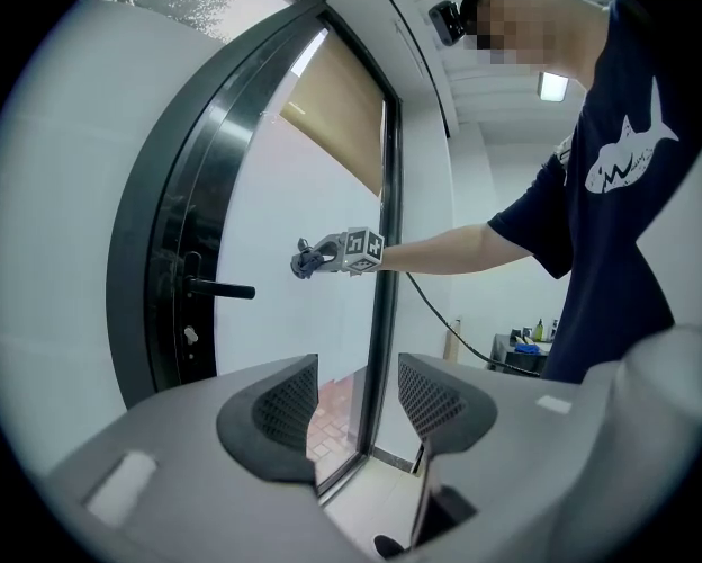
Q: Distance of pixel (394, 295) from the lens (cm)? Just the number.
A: 84
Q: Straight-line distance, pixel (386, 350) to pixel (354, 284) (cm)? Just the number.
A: 42
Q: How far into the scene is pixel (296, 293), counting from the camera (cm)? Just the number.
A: 46
